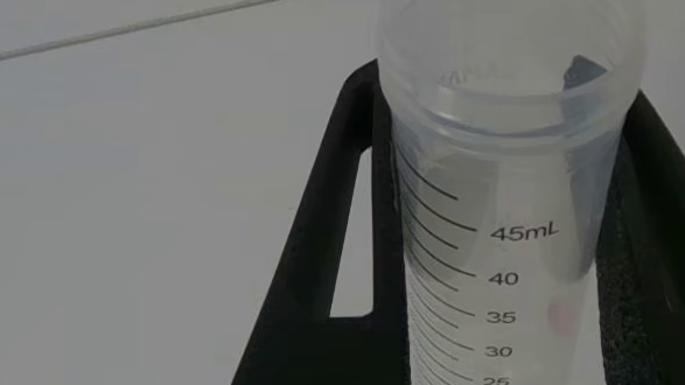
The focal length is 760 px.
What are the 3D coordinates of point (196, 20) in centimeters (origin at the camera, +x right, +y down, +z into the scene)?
(-8.7, -10.5, 45.9)

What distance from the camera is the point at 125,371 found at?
1.390 feet

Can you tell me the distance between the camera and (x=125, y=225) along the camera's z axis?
443mm

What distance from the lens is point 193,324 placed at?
0.42 m

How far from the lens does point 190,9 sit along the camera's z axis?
46.2 cm

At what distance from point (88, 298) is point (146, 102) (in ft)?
0.38

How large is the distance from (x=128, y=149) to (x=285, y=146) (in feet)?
0.32

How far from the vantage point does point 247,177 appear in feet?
1.40

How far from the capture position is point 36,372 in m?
0.44

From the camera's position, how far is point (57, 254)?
453mm

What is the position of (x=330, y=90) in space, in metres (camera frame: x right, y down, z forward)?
(-0.006, -0.057, 0.420)

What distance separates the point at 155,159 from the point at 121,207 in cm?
3.2

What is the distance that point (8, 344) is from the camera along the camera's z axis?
17.75 inches

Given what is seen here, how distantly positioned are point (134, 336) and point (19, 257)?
91 mm

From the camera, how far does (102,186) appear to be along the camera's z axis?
0.45m

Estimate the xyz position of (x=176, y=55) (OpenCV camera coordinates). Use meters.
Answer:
(-0.098, -0.083, 0.457)

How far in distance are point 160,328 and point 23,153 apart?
0.14 m

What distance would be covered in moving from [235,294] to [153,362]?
5.5 cm
